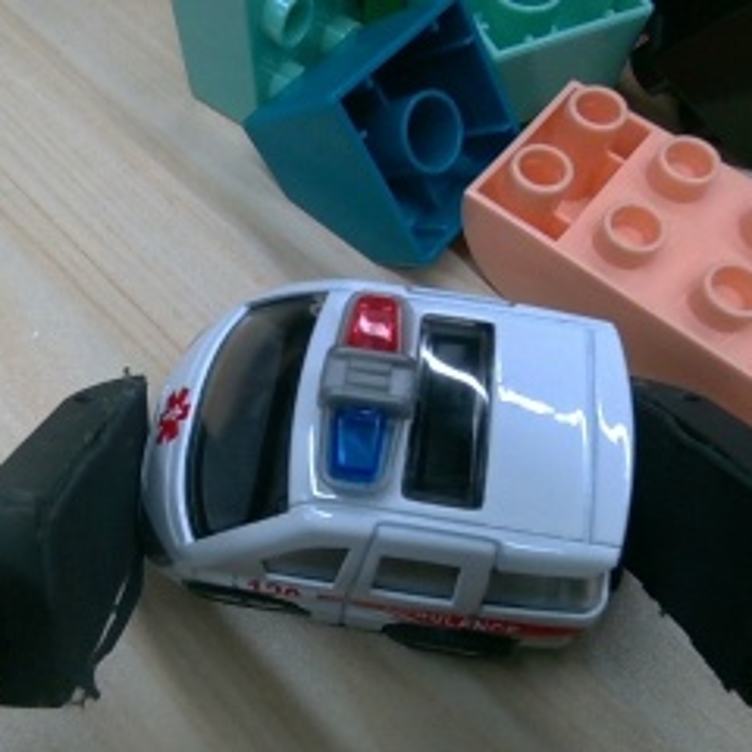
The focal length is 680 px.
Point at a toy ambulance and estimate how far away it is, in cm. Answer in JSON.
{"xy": [393, 455], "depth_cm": 7.4}
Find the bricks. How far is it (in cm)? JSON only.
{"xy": [706, 261], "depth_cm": 10.1}
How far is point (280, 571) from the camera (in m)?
0.08
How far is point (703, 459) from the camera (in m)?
0.07
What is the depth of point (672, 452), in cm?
7.6
